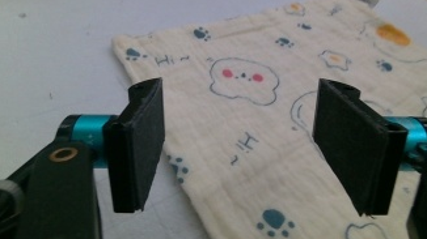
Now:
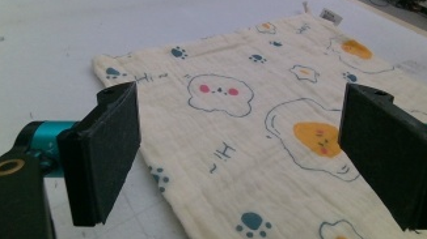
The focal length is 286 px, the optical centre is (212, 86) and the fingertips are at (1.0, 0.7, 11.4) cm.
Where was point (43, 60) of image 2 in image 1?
[64, 39]
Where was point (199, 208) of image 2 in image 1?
[219, 202]
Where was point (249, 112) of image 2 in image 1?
[274, 101]
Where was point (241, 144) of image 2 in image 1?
[265, 135]
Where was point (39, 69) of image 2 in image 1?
[60, 48]
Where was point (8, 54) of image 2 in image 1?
[29, 31]
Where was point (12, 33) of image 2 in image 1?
[34, 9]
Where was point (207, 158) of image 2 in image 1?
[228, 149]
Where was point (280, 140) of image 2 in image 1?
[307, 132]
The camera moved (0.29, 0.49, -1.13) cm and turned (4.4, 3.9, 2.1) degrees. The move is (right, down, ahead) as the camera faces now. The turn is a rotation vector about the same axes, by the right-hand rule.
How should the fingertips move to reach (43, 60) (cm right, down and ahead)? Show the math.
Match in image 1: (64, 39)
Lens distortion: small
Without the rotation = (64, 39) rotated by (-4.4, -3.9, -2.1) degrees = (39, 66)
Shift in y = 66 - 60 = 6 px, too small to triangulate
Depth ≈ 22.5 cm
Right of the camera = (x - centre x) * depth / focal length = (43 - 212) * 22.5 / 286 = -13.3 cm
Down from the camera = (y - centre y) * depth / focal length = (60 - 86) * 22.5 / 286 = -2.0 cm
Offset = (right, down, depth) - fingertips = (-13.3, -2.0, 22.5) - (1.0, 0.7, 11.4) = (-14.3, -2.7, 11.1) cm
Is that point where the fingertips would close? no
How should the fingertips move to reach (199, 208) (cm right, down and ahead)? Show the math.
Match in image 1: (219, 202)
Lens distortion: small
Without the rotation = (219, 202) rotated by (-4.4, -3.9, -2.1) degrees = (204, 228)
Shift in y = 228 - 208 = 20 px
Pixels from centre = 228 - 86 = 142 px
Depth = (focal length * move down - pixels from centre * move ahead) / shift = (286 * 0.49 - 142 * (-1.13)) / 20 = (140.14 - (-160.46)) / 20 = 300.6 / 20 = 15.0 cm
Right of the camera = (x - centre x) * depth / focal length = (199 - 212) * 15.0 / 286 = -0.7 cm
Down from the camera = (y - centre y) * depth / focal length = (208 - 86) * 15.0 / 286 = 6.4 cm
Offset = (right, down, depth) - fingertips = (-0.7, 6.4, 15.0) - (1.0, 0.7, 11.4) = (-1.7, 5.7, 3.6) cm
Is that point where the fingertips would close? no
